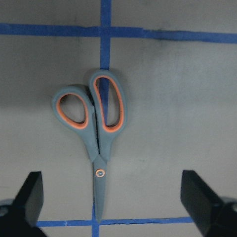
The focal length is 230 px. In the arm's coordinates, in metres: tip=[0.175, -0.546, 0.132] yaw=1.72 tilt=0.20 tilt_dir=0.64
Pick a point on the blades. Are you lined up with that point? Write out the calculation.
Blades: pixel (98, 192)
Spot straight below the gripper: (98, 116)
Offset right in the picture ~ -0.001 m
Offset up in the picture ~ -0.108 m
Picture right, in the arm's axes = (cos(yaw), sin(yaw)) = (cos(1.72), sin(1.72)) = (-0.149, 0.989)
Picture up, in the arm's axes = (-sin(yaw), cos(yaw)) = (-0.989, -0.149)
Move = offset right * picture right + offset up * picture up = -0.001 * (-0.149, 0.989) + (-0.108) * (-0.989, -0.149) = (0.107, 0.015) m
Target = tip + move = (0.175, -0.546) + (0.107, 0.015) = (0.282, -0.531) m
Distance to move = sqrt(0.107**2 + 0.015**2) = 0.108 m
Lined up (within 0.02 m)? 0.108 >= 0.02, so no
